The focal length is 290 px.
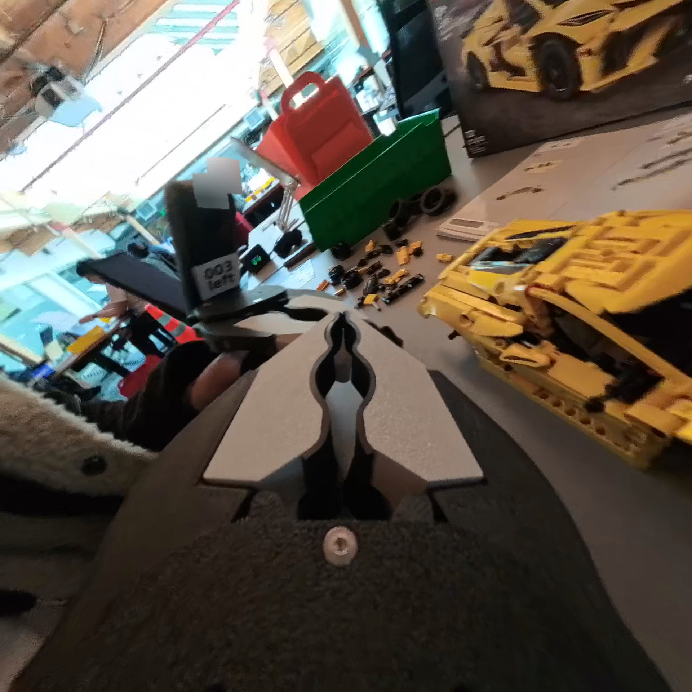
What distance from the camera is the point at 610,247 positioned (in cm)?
14.9

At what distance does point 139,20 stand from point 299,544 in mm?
5890

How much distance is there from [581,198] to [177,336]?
248.0 centimetres

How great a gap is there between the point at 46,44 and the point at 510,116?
5691 millimetres

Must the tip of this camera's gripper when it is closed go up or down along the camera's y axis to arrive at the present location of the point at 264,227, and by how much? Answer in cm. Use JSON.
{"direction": "up", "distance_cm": 61.3}

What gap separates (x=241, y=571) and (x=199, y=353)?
288 mm

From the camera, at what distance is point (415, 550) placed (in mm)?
49

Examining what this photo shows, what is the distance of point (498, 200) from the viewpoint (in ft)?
1.198

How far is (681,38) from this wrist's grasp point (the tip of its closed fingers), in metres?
0.428

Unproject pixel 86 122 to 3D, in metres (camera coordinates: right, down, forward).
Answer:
(-3.480, -3.006, 3.896)

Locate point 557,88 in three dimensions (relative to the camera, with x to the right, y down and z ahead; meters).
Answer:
(0.264, -0.323, 0.364)

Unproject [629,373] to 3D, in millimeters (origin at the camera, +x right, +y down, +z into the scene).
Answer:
(120, 12, 123)

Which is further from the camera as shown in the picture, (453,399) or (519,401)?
(519,401)

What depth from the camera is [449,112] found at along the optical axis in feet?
5.360

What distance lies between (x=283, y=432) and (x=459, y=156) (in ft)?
2.243

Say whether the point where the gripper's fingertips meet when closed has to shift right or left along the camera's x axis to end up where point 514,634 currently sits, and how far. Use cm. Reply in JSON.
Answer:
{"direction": "right", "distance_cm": 2.4}

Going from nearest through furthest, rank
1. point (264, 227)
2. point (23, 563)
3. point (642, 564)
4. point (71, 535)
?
point (642, 564), point (23, 563), point (71, 535), point (264, 227)

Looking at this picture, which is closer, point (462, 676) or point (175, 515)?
point (462, 676)

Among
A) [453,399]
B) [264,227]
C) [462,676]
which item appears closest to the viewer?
[462,676]

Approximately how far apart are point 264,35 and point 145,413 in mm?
7013

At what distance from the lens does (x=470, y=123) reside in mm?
483

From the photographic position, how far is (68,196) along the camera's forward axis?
4.725 m

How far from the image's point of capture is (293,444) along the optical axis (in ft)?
0.235

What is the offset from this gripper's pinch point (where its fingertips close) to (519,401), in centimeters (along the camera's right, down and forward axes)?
(11.4, 5.1, 3.7)

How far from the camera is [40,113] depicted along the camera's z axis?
3.237 m

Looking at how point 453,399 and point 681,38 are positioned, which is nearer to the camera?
point 453,399

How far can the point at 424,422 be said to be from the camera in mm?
78
